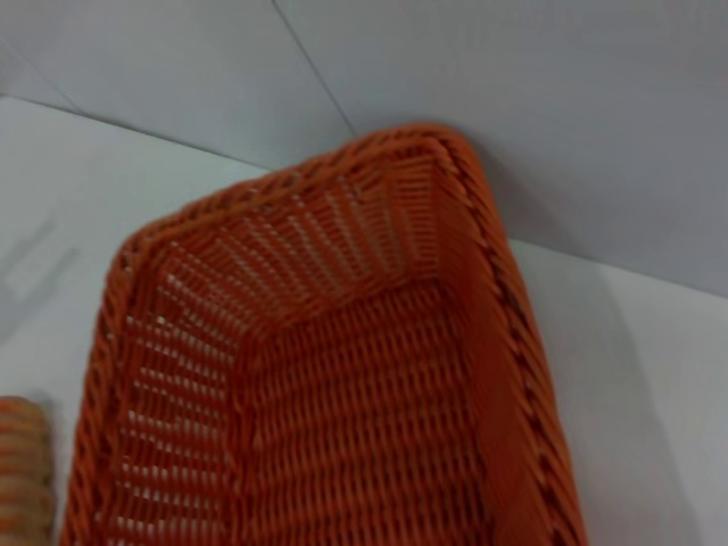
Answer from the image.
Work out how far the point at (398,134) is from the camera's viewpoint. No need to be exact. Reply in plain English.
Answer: The point at (398,134) is at a depth of 13 in.
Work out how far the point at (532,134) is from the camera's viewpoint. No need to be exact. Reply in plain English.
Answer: The point at (532,134) is at a depth of 11 in.
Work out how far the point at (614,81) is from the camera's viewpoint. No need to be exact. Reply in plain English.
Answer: The point at (614,81) is at a depth of 9 in.
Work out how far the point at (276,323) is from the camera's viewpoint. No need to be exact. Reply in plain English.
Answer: The point at (276,323) is at a depth of 17 in.
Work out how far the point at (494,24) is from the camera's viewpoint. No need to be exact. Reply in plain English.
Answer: The point at (494,24) is at a depth of 10 in.
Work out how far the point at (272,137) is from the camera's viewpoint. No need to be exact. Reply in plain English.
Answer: The point at (272,137) is at a depth of 18 in.
